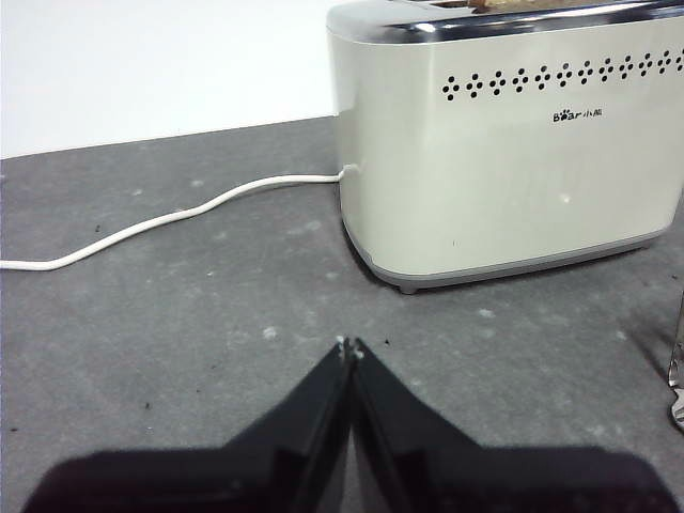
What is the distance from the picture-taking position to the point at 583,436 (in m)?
0.243

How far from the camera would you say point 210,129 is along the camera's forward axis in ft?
2.403

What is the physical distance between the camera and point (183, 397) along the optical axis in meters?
0.280

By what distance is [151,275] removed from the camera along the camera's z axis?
15.44 inches

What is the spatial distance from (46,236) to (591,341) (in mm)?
471

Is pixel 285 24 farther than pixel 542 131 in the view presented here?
Yes

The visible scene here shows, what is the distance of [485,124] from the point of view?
276mm

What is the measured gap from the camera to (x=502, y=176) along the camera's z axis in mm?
296

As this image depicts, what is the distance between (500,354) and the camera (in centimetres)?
29.3

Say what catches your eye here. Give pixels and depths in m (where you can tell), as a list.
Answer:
- white power cord (160, 219)
- toaster (514, 149): 0.287 m

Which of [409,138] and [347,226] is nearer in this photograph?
[409,138]

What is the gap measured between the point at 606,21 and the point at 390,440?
27.1 centimetres

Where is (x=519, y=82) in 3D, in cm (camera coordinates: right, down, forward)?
(9.3, -9.6, 26.7)

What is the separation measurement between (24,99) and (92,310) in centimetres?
45.4

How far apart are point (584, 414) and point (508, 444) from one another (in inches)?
1.84

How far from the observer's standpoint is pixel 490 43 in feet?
0.833

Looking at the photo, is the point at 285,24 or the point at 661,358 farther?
the point at 285,24

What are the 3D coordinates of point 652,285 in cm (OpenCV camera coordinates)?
(21.1, 2.0, 34.1)
